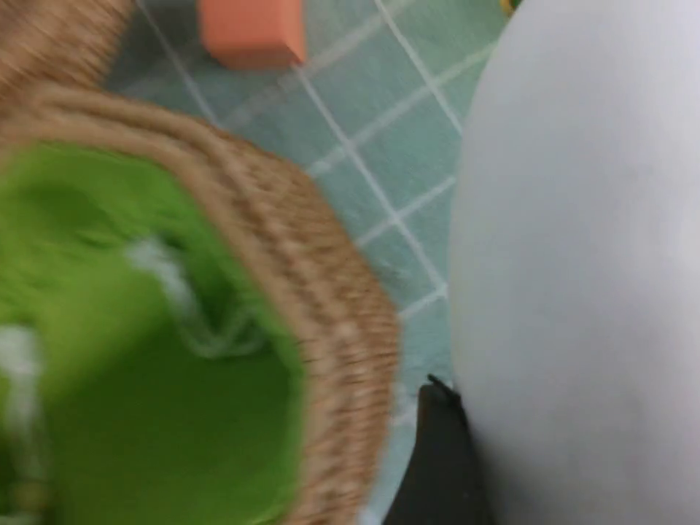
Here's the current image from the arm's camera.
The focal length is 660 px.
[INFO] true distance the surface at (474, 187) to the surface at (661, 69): 30 mm
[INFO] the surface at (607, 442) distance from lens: 80 mm
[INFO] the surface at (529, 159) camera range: 90 mm
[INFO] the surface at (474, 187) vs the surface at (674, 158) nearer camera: the surface at (674, 158)
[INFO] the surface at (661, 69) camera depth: 82 mm
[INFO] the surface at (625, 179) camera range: 81 mm
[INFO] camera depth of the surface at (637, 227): 79 mm
